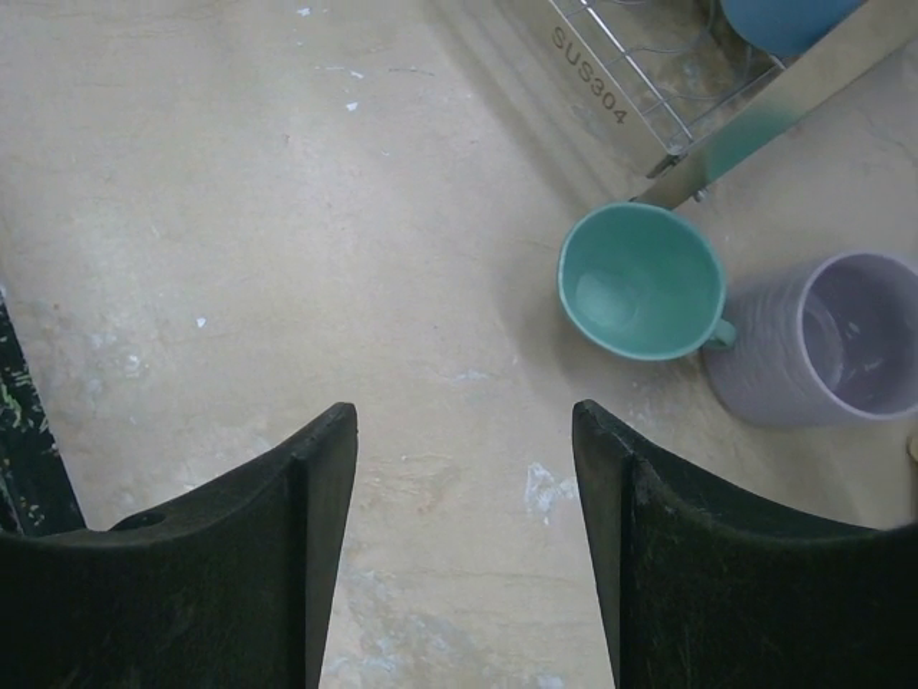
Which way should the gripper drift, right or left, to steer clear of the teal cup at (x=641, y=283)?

left

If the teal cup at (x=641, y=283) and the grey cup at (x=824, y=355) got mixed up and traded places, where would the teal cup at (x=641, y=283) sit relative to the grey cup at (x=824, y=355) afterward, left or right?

right

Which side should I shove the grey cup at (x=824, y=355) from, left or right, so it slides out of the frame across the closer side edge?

left

